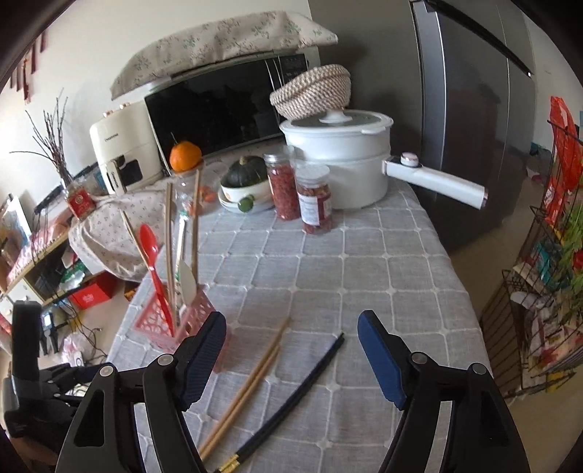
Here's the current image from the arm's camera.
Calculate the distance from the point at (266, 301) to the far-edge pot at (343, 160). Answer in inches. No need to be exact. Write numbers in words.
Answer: ten inches
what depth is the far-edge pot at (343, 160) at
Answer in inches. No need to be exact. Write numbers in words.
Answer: fourteen inches
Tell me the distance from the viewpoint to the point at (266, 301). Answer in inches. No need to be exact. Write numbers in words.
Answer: thirteen inches
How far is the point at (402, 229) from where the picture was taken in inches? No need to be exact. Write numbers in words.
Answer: fifteen inches
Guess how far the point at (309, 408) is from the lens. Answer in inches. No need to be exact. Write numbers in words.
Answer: eight inches
